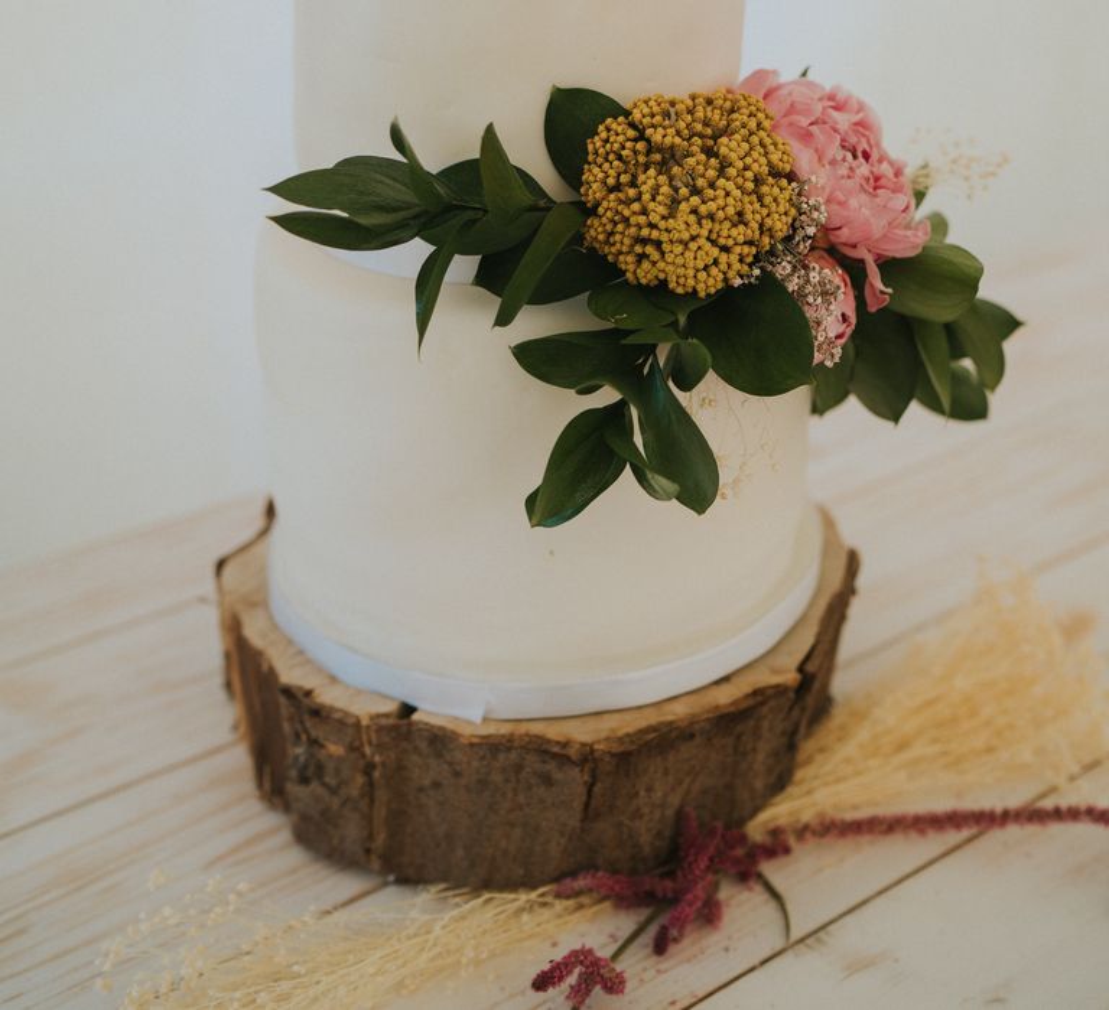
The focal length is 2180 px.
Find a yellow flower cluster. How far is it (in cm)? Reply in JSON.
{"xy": [688, 189], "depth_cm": 91.0}
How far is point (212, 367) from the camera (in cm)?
150.3
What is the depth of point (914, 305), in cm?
101.4
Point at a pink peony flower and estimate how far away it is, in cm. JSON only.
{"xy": [845, 172], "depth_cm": 95.2}
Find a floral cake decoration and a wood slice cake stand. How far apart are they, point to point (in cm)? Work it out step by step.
Floral cake decoration: at (692, 267), depth ≈ 91.1 cm
Wood slice cake stand: at (516, 765), depth ≈ 101.7 cm
Difference across the image ≈ 23.4 cm
Depth difference = 101.7 − 91.1 = 10.6 cm
Distance = √(difference across the image² + depth difference²) = √(23.4² + 10.6²) = 25.7 cm
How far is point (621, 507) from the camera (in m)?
0.987
